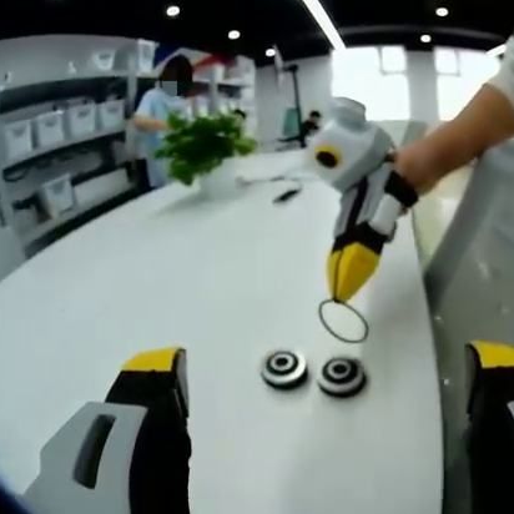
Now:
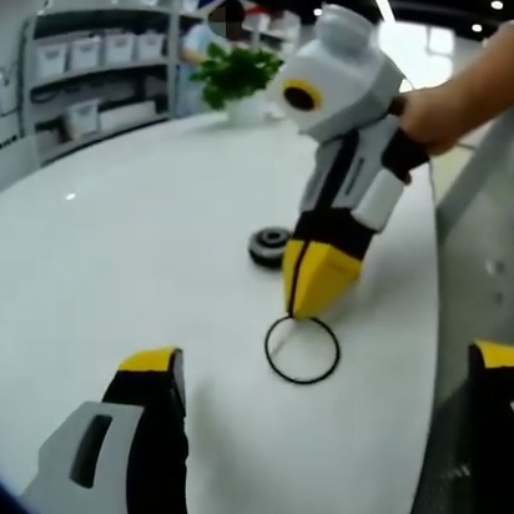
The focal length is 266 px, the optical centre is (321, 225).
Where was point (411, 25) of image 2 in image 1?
[361, 48]
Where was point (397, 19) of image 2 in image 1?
[347, 45]
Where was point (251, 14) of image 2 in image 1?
[204, 66]
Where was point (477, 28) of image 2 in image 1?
[426, 38]
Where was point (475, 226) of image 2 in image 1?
[464, 292]
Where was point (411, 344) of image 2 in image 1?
[419, 433]
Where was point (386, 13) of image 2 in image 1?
[336, 42]
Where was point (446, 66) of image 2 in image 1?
[402, 84]
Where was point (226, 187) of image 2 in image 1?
[218, 292]
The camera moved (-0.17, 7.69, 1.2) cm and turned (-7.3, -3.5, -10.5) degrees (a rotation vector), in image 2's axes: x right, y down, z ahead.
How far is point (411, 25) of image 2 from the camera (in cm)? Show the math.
In image 1: (361, 48)
Lens distortion: too large to triangulate
Depth by eye ~ 377.4 cm
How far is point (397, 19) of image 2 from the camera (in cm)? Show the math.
In image 1: (347, 45)
Lens distortion: too large to triangulate
Depth by eye ~ 378.6 cm
